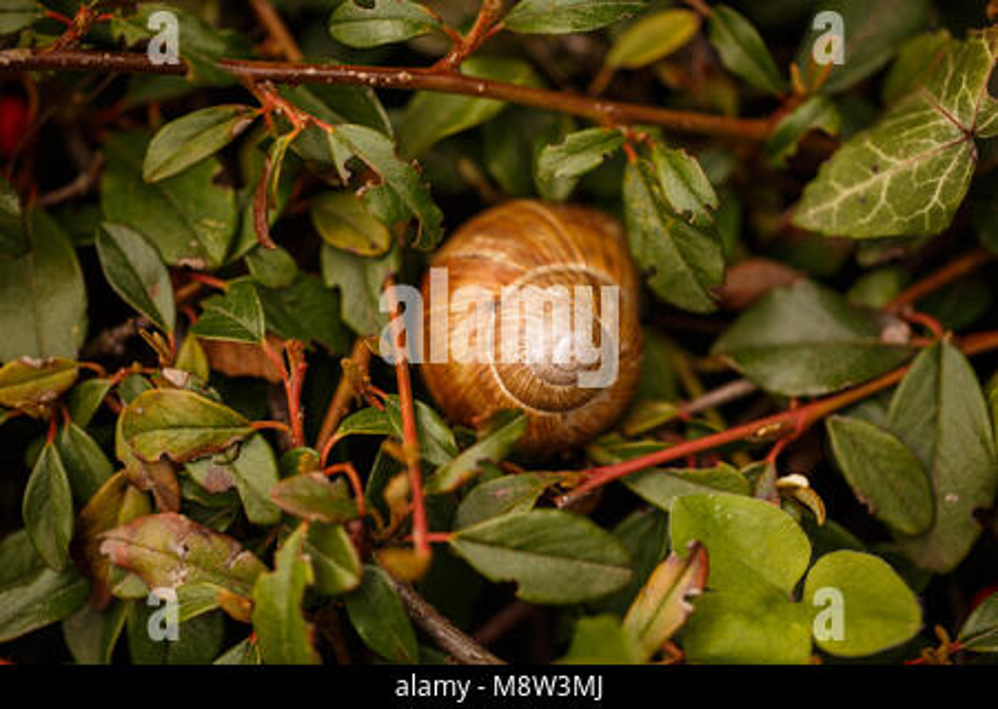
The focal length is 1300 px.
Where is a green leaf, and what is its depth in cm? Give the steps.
Pixel: (808, 342)
Edges: (719, 337), (910, 351)
Apparent span = sqrt((910 - 719)^2 + (351 - 337)^2) = 192 px
Physical span ≈ 3.1 cm
Depth = focal length * physical span / apparent span = 1300 * 3.1 / 192 = 21.0 cm
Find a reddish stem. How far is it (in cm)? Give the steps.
Pixel: (409, 424)
Edges: (391, 278), (426, 555)
Apparent span = sqrt((426 - 391)^2 + (555 - 278)^2) = 279 px
Physical span ≈ 3.7 cm
Depth = focal length * physical span / apparent span = 1300 * 3.7 / 279 = 17.2 cm
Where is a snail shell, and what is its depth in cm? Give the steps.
Pixel: (531, 313)
Edges: (526, 200), (544, 453)
Apparent span = sqrt((544 - 526)^2 + (453 - 200)^2) = 254 px
Physical span ≈ 3.9 cm
Depth = focal length * physical span / apparent span = 1300 * 3.9 / 254 = 20.0 cm
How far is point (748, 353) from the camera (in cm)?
21.2
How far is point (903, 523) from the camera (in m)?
0.195
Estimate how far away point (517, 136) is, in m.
0.222
